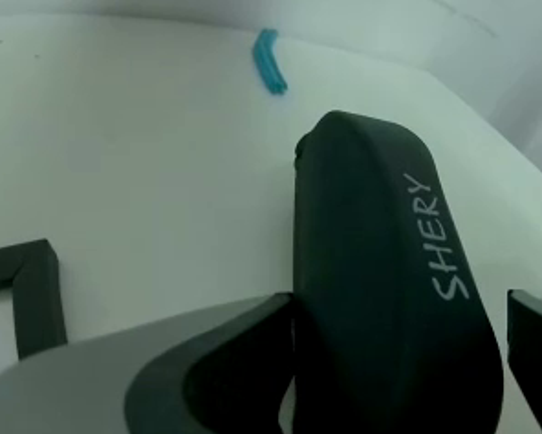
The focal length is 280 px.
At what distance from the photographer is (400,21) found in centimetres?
34.1

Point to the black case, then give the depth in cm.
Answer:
(376,253), 9.8 cm

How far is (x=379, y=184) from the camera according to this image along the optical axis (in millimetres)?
103

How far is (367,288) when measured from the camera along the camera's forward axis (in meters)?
0.10

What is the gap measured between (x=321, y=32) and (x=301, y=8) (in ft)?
0.16

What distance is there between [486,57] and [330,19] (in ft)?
1.46

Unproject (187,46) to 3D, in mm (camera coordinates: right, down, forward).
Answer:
(-95, -162, 262)

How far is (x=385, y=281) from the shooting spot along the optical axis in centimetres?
9.4

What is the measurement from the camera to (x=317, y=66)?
30.4 cm

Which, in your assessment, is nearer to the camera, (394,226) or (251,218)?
(394,226)

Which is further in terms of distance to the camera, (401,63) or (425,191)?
(401,63)

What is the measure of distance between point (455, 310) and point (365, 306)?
33 millimetres

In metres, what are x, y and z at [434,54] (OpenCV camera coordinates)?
(0.293, -0.319, 0.407)

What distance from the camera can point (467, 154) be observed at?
25.7 cm

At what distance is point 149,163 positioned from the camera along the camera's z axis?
17.0cm

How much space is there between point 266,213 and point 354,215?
0.219 ft

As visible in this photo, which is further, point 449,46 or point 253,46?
point 449,46

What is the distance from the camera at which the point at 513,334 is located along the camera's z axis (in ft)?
0.26
